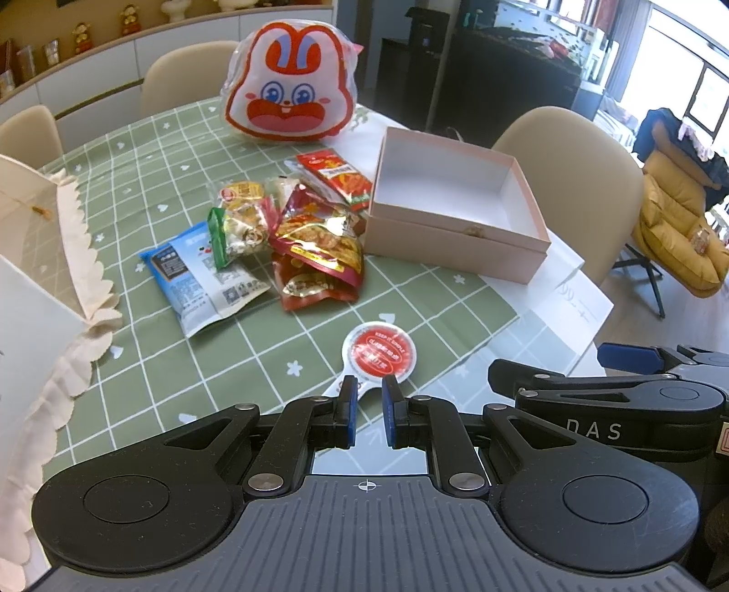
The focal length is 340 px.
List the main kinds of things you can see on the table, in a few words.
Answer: Checked tablecloth, snack packets, rabbit-face bag, open box, round red-and-white item
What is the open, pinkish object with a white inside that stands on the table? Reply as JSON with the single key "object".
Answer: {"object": "box"}
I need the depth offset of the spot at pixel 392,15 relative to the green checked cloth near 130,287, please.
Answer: 70.6 inches farther.
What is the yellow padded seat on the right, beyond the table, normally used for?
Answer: It is a chair, normally used for sitting on.
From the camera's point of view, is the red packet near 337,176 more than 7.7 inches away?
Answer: yes
